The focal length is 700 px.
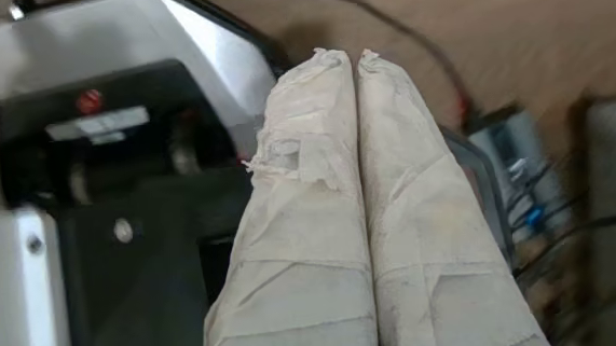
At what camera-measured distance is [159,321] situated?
1.907 ft

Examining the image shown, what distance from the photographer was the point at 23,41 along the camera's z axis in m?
0.83

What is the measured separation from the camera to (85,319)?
592 millimetres

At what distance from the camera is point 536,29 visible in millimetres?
1033

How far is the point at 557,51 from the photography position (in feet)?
3.38

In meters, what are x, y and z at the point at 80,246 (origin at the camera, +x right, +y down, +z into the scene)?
(-0.196, 0.062, 0.596)

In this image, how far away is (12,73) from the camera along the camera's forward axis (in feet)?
2.77

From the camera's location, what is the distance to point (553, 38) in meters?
1.03

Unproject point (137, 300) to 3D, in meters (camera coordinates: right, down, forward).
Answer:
(-0.143, 0.106, 0.585)

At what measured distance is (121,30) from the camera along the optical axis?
82.6cm

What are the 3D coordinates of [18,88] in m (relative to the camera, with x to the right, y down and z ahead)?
(-0.362, -0.105, 0.851)

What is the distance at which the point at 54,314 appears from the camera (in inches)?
23.15
